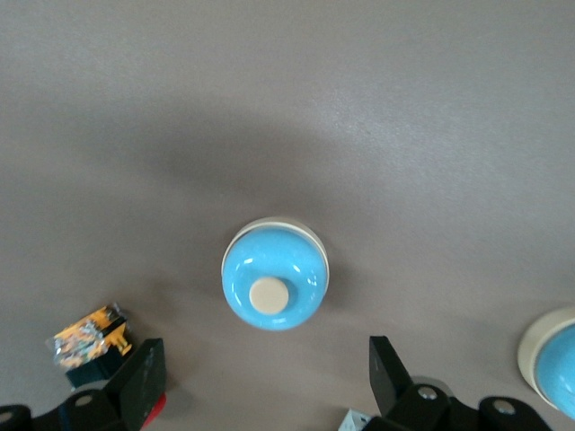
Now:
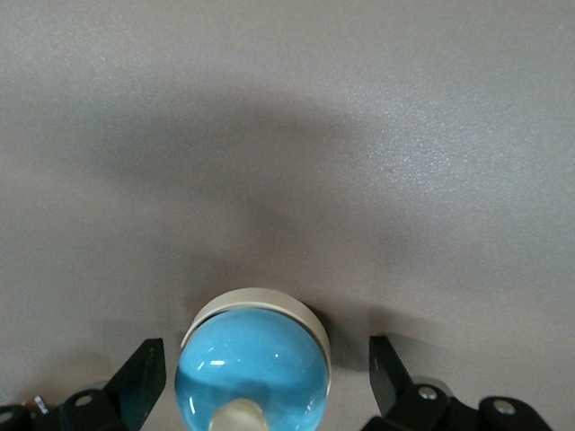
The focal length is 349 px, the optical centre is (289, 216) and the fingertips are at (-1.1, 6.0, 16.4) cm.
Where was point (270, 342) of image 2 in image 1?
[288, 246]
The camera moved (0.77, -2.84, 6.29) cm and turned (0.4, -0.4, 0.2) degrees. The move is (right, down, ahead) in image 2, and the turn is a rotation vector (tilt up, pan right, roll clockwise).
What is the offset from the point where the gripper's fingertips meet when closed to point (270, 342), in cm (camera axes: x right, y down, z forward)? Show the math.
Match in image 1: (288, 246)
Lens distortion: small
With the camera's turn undone = (288, 246) rotated by (-0.4, 0.4, -0.2) degrees = (291, 248)
Shift in y = 248 − 342 = -94 px
Pixels from centre = 248 − 216 = 32 px
Depth = (focal length × move down − pixels from centre × move ahead) ÷ shift = (349 × (-2.84) − 32 × 6.29) ÷ (-94) = (-991.16 − 201.28) ÷ (-94) = -1192.44 ÷ (-94) = 12.7 cm
Right of the camera = (x − centre x) × depth ÷ focal length = (270 − 289) × 12.7 ÷ 349 = -0.7 cm
Down from the camera = (y − centre y) × depth ÷ focal length = (342 − 216) × 12.7 ÷ 349 = 4.6 cm
From the fingertips = (right, down, depth) − fingertips = (-0.7, 4.6, 12.7) − (-1.1, 6.0, 16.4) = (0.4, -1.4, -3.7) cm
If I closed now, would that point be between the fingertips? maybe
